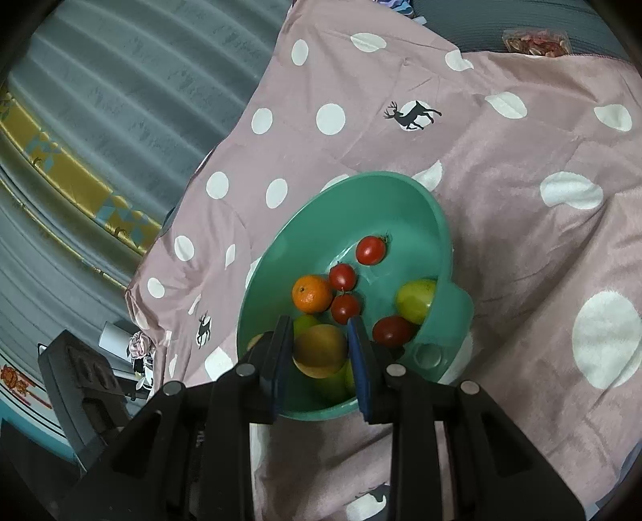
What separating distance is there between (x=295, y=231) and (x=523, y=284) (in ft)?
0.719

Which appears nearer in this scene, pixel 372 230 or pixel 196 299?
pixel 372 230

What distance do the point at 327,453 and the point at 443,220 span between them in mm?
190

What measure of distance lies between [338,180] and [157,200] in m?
0.861

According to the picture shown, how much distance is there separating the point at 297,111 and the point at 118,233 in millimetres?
949

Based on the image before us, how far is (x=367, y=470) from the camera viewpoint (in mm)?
112

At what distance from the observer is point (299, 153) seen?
0.486m

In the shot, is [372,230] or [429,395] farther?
[372,230]

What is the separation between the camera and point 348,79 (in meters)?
0.376

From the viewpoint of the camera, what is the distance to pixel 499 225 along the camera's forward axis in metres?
0.166

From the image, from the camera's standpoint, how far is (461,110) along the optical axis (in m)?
0.279

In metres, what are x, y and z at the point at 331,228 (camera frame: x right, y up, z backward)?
(0.010, 0.034, -0.255)

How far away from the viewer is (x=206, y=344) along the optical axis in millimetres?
434

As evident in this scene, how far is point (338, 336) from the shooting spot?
12.1 centimetres

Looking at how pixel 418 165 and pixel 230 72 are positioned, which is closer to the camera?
pixel 418 165

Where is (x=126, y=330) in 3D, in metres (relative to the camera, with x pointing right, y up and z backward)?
(-1.113, -0.397, -1.029)

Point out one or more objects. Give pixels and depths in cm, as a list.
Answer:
- orange-yellow fruit (321, 351): 11.4 cm

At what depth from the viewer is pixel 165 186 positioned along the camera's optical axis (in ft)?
2.727
